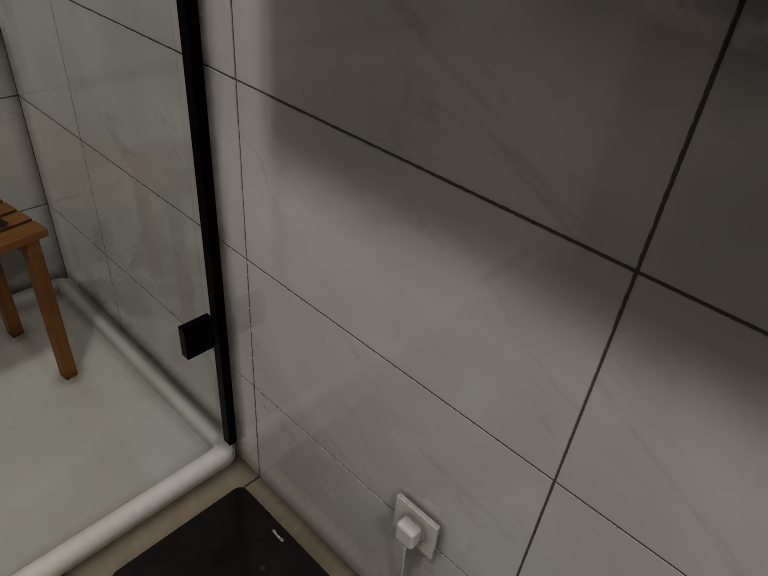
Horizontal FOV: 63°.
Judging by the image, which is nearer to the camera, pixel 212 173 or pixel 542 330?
pixel 542 330

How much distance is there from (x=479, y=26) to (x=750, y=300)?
0.328m

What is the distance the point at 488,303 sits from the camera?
0.691 meters

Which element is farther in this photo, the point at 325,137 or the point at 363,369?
the point at 363,369

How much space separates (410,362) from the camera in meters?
0.833

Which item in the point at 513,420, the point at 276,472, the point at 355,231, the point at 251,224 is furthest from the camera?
the point at 276,472

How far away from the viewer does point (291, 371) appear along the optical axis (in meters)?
1.083

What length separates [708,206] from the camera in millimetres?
486

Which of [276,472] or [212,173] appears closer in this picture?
[212,173]

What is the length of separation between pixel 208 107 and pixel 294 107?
0.210 meters

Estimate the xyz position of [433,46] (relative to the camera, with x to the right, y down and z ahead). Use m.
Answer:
(0.048, -0.236, 0.609)

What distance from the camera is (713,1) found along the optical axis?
1.413 feet

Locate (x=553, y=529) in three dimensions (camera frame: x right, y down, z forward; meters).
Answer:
(0.207, 0.295, 0.762)

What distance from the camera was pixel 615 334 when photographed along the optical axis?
0.591 m

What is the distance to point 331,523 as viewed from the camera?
3.978 ft

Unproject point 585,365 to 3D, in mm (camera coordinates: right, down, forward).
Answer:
(204, 78, 630)

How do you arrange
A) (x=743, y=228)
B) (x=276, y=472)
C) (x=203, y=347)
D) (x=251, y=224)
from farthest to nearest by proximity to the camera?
1. (x=276, y=472)
2. (x=203, y=347)
3. (x=251, y=224)
4. (x=743, y=228)

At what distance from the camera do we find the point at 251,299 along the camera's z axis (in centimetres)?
108.3

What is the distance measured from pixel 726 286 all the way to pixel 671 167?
4.16 inches

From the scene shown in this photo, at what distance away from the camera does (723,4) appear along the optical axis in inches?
16.82

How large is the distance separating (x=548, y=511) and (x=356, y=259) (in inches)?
15.58

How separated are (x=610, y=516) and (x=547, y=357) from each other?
19.6 cm

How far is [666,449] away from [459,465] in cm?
31.0
